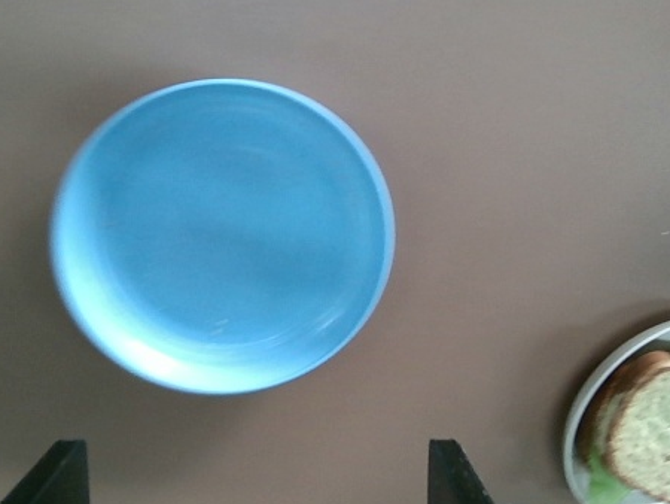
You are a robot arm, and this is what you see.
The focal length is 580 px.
The beige plate seen at x=578, y=409 lies roughly fourteen inches from the fingertips.
